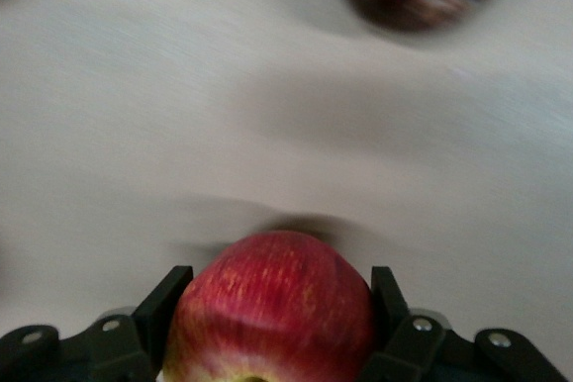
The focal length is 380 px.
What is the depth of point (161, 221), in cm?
17.3
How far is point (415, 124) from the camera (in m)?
0.161
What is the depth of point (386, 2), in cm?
11.4
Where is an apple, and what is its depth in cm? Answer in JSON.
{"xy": [278, 310], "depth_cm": 10.3}
